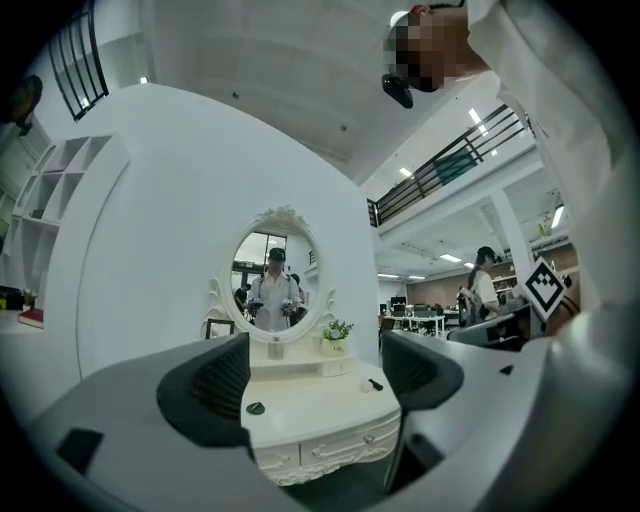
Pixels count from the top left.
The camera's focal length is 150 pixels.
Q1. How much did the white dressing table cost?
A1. Can't tell from the photo

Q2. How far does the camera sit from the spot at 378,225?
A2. Depth: 3.76m.

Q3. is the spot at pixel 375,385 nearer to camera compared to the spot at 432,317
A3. yes

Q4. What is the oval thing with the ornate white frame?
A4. A mirror

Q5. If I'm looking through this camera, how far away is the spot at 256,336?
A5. About 0.60m from the camera.

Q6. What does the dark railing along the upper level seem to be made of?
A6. It seems to be made of black-painted metal.

